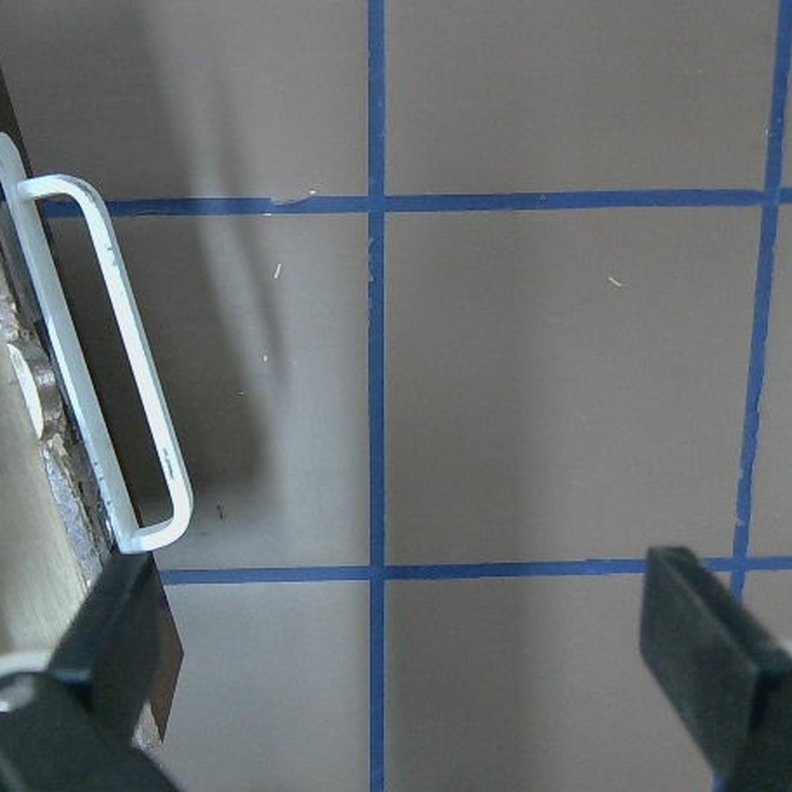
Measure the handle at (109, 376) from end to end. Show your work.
Physical size ≈ 17.8 cm
Endpoints: (47, 175), (162, 545)
Size in pixels = √((162 - 47)² + (545 - 175)²) = 387 px
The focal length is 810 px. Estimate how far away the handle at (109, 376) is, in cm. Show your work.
Depth = focal length · physical size / size in pixels = 810 · 17.8 / 387 = 37.3 cm
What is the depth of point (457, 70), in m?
0.471
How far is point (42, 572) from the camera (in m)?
0.483
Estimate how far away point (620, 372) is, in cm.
50.6
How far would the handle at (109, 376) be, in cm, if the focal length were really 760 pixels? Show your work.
Depth = focal length · physical size / size in pixels = 760 · 17.8 / 387 = 35.0 cm
